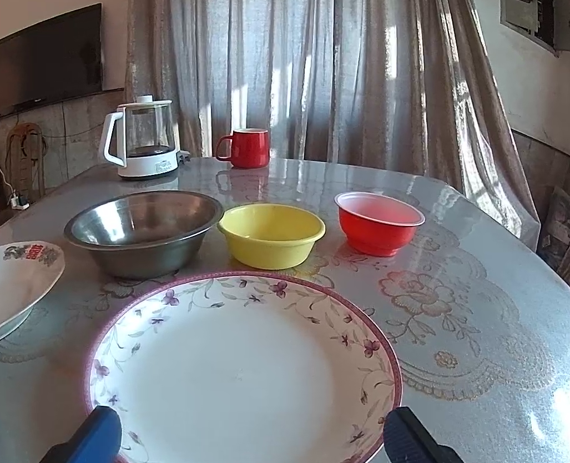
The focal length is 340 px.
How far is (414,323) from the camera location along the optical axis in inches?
12.17

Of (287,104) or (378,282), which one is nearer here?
(378,282)

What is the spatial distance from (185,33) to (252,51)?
0.408m

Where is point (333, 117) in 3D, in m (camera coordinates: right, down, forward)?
(0.279, -0.657, 1.859)

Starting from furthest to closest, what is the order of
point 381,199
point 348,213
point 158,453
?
point 381,199, point 348,213, point 158,453

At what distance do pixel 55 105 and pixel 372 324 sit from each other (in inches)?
94.44

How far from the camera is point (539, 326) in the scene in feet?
1.060

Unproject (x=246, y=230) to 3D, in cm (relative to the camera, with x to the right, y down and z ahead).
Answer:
(-5.0, -0.1, 44.0)

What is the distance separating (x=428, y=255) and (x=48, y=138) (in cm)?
239.3

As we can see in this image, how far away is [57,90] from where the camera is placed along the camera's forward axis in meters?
1.738

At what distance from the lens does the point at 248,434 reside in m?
0.184

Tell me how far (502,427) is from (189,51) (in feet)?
6.743

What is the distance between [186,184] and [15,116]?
2136mm

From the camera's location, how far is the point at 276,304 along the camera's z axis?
0.960 ft

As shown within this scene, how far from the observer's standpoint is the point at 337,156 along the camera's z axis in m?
1.951

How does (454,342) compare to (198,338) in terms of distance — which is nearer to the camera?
(198,338)

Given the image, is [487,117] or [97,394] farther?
[487,117]

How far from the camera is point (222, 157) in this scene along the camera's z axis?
2.748ft

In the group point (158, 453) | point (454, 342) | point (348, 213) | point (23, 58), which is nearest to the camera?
point (158, 453)

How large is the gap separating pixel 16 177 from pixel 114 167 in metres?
1.802

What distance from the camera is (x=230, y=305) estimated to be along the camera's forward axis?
0.947 ft

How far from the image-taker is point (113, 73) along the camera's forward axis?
69.47 inches

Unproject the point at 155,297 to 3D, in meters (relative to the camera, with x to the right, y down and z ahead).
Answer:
(-0.106, 0.052, 0.262)
